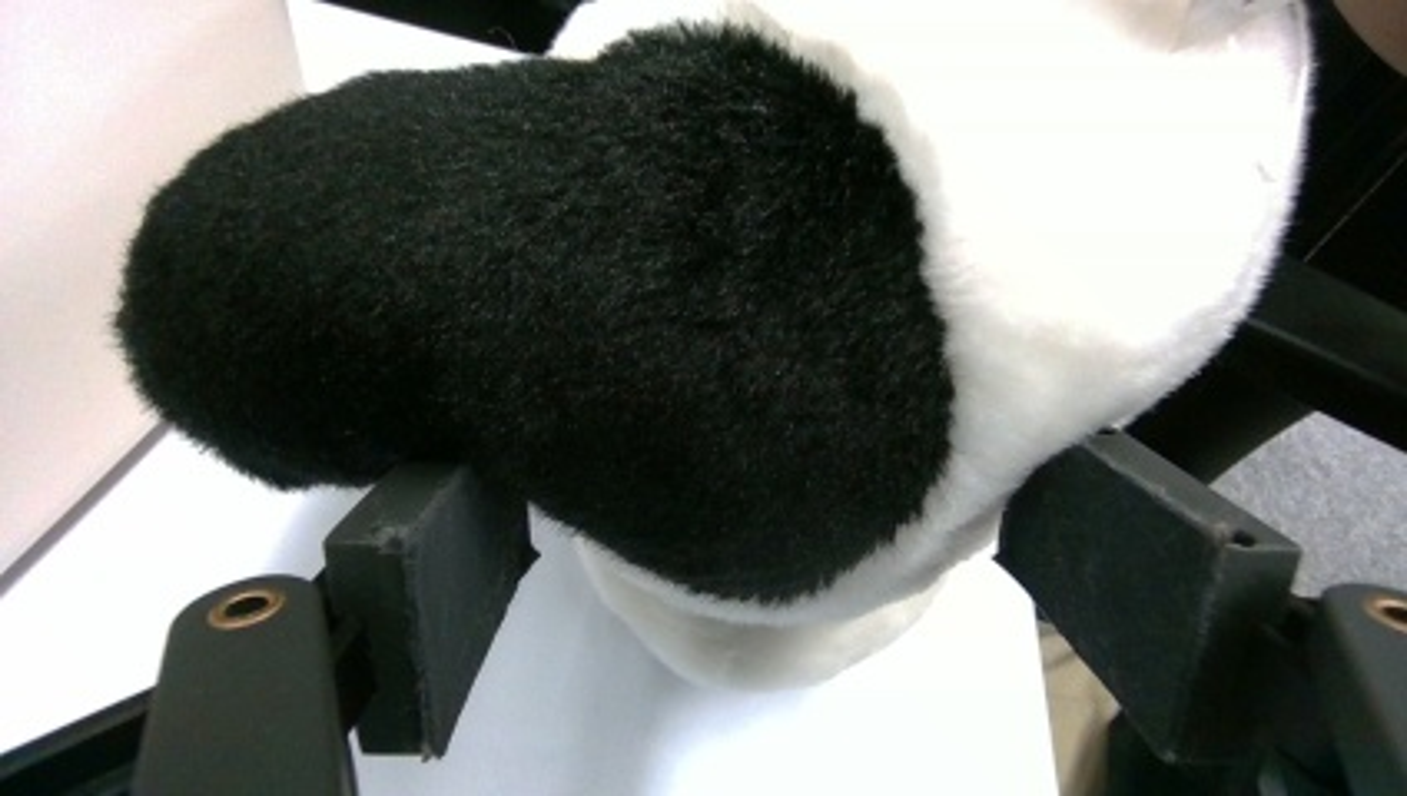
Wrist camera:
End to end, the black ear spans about 3.1 inches.
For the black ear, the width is 1.8 inches.
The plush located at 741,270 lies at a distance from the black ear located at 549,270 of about 0.7 inches.
